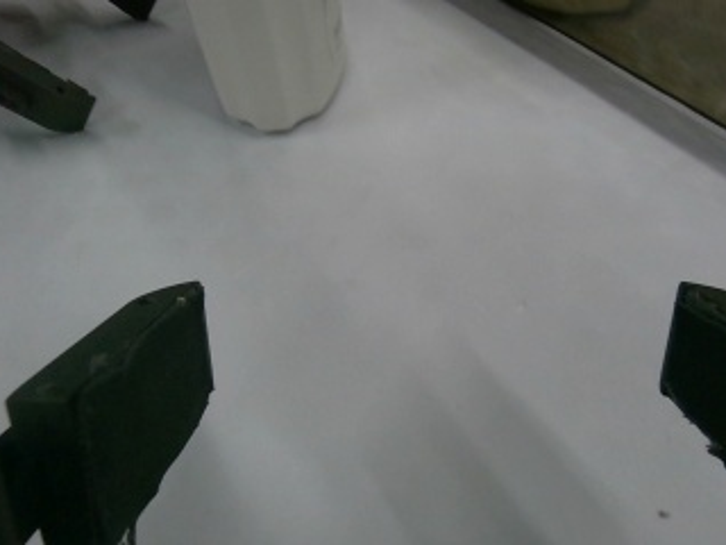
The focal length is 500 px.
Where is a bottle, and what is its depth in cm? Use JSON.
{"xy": [271, 39], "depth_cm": 17.0}
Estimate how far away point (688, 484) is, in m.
0.13
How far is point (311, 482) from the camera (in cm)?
12.9
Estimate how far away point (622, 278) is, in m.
0.16
